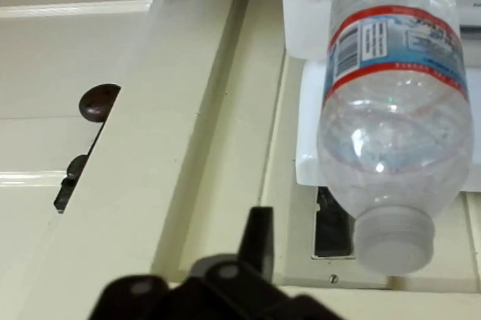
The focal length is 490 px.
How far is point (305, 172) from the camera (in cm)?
36.1
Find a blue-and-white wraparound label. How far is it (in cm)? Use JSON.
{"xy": [400, 53], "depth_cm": 18.7}
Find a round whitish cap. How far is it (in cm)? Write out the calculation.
Pixel: (394, 240)
Endpoints: (353, 241), (433, 241)
Size in pixels = 433 - 353 = 80 px
Real size ≈ 2.9 cm
Depth = focal length * real size / size in pixels = 490 * 2.9 / 80 = 17.8 cm
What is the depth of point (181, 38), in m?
0.536
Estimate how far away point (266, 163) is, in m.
0.435
